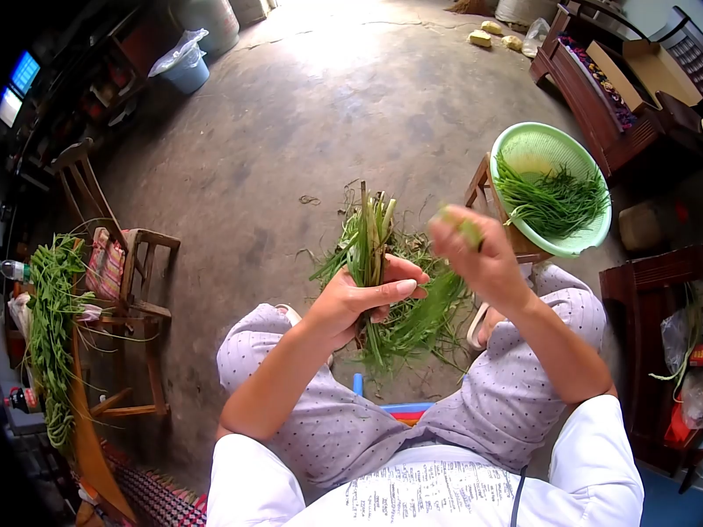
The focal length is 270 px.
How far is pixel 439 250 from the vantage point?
0.22 m

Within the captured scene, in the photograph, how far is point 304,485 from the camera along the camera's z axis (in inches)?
15.02

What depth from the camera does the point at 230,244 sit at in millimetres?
946

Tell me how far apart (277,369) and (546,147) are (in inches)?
29.35

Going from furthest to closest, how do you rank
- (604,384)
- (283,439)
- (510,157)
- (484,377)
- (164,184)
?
(164,184), (510,157), (484,377), (283,439), (604,384)

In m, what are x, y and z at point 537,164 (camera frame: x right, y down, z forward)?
(0.483, -0.266, 0.556)

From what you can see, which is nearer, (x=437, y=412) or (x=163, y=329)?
(x=437, y=412)

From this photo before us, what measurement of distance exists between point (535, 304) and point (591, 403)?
0.584 ft

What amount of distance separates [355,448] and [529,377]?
0.31 meters

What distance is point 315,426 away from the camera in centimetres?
37.7

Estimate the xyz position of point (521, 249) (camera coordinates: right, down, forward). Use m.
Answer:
(0.377, -0.033, 0.517)

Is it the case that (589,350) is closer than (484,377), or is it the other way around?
(589,350)

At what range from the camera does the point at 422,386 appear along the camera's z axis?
2.500 feet

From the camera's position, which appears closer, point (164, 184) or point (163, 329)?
point (163, 329)

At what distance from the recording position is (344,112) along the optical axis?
0.99m

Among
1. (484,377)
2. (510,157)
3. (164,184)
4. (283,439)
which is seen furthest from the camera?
(164,184)

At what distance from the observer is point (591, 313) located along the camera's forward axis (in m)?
0.27

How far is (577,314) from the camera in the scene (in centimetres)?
27.8

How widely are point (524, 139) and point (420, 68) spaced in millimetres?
778

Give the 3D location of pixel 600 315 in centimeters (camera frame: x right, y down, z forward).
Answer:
(36.2, 7.8, 26.5)

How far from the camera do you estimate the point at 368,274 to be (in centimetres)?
26.9

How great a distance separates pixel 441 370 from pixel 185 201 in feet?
3.97

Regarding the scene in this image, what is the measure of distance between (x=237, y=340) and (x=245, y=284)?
566mm
